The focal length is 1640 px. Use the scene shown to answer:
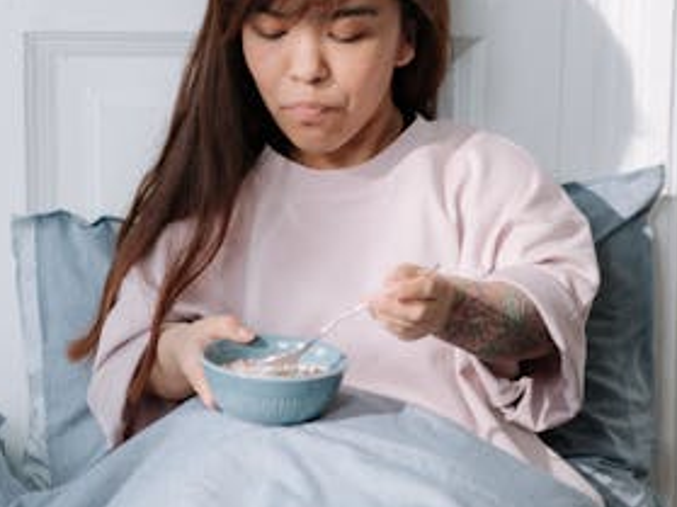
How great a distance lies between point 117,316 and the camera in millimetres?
1797

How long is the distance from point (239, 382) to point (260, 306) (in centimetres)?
30

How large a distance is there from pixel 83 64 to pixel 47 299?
0.31m

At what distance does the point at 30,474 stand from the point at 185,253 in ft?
1.18

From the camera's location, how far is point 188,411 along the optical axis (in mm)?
1623

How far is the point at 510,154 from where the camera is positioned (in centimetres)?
185

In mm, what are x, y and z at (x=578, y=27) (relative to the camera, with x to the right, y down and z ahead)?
(288, -271, 1964)

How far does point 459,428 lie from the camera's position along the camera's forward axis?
1530 millimetres

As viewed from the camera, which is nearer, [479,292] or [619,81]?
[479,292]

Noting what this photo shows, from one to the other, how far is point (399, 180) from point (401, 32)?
0.17m

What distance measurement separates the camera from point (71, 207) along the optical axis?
6.69 feet

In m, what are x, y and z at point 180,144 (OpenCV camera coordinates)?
(-0.18, -0.12, 1.86)

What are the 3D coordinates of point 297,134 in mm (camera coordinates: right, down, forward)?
(-46, -133, 1826)

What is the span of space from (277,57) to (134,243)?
0.26 meters

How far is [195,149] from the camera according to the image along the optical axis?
6.09 feet

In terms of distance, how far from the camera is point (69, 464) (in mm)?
1884

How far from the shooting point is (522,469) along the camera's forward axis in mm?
1485

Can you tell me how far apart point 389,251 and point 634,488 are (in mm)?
384

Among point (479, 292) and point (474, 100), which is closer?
point (479, 292)

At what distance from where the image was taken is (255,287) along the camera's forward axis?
6.03ft
